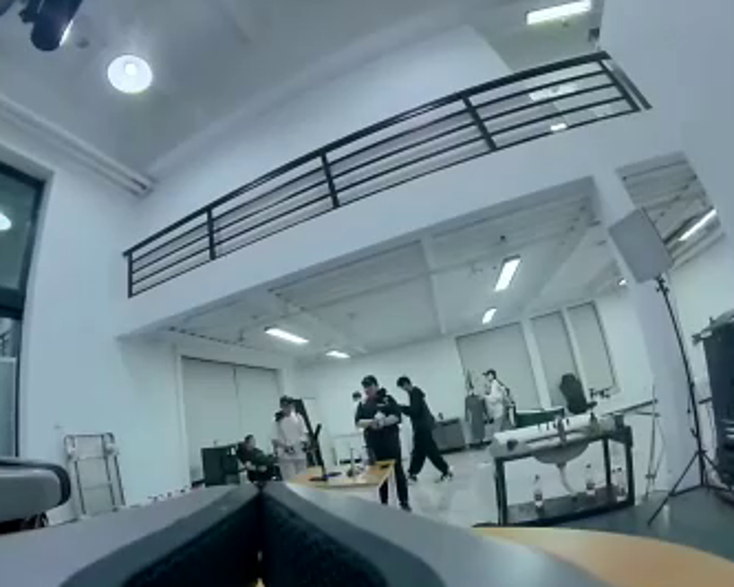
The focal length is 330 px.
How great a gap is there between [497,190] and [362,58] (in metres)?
2.130

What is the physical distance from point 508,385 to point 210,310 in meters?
4.619

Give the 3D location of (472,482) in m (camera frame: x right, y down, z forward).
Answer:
(1.372, 2.203, 3.749)

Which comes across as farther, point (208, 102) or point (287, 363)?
point (287, 363)

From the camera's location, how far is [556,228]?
3.398m

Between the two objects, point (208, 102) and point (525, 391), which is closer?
point (208, 102)

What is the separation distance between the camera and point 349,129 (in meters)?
3.073

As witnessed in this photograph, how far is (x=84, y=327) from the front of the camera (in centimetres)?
262.8

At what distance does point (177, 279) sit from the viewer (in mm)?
3050

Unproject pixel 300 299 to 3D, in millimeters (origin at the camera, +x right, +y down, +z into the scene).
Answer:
(-714, 55, 3609)

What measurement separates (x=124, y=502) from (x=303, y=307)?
2969 millimetres

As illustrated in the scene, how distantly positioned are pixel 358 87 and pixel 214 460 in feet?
14.852

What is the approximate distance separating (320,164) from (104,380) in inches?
123.89

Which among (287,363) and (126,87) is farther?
(287,363)

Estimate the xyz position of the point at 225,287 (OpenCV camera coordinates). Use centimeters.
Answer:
(-127.2, -6.6, 285.0)

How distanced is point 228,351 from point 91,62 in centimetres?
420.1

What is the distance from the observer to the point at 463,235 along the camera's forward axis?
309.0 centimetres

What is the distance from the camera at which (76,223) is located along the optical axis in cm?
276.7

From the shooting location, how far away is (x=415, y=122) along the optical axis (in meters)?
2.926

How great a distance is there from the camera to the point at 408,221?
2.555 meters

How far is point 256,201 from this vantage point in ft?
10.164
